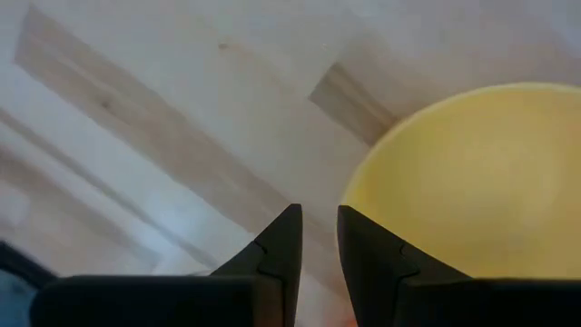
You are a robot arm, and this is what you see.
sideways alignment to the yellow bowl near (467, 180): 7.4 centimetres right.
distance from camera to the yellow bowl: 14.2 centimetres.
